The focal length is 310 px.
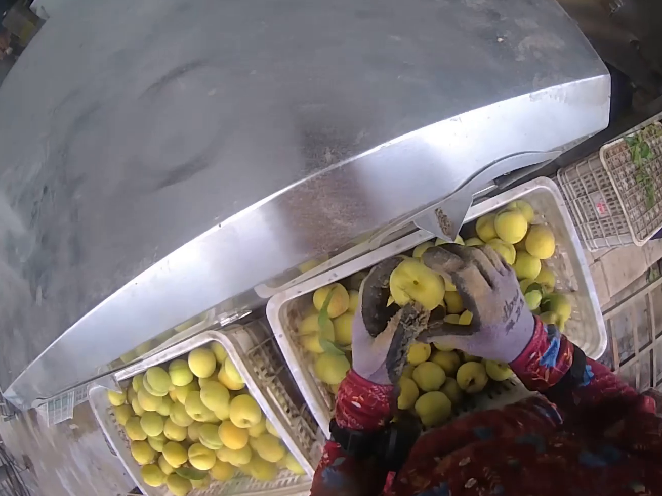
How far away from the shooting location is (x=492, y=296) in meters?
0.251

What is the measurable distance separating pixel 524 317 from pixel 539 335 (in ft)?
0.097

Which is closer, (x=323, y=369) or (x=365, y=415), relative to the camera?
(x=365, y=415)

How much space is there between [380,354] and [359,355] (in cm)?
2.9

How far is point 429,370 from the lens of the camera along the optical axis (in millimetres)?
527

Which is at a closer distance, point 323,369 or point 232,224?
point 232,224

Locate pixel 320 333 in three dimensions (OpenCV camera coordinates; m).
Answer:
(-0.020, 0.138, 0.493)

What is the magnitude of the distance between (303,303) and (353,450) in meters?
0.357

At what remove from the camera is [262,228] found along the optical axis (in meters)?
0.169

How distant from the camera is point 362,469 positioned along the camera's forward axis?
0.302 metres

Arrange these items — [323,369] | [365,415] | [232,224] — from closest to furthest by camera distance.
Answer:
[232,224] < [365,415] < [323,369]

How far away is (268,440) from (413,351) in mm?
351

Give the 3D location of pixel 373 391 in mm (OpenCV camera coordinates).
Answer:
(40, 151, 301)

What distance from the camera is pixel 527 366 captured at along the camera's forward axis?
0.841ft

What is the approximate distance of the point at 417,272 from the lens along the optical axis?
295 mm

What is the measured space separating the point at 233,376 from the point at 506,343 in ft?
1.507

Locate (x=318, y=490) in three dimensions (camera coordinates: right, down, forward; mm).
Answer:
(-31, 298, 302)

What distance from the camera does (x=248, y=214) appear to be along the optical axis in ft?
0.535

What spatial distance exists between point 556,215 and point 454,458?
43.6 cm

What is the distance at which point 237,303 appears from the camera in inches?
22.38

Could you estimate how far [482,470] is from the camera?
222 millimetres

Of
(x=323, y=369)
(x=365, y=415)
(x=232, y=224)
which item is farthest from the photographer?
(x=323, y=369)
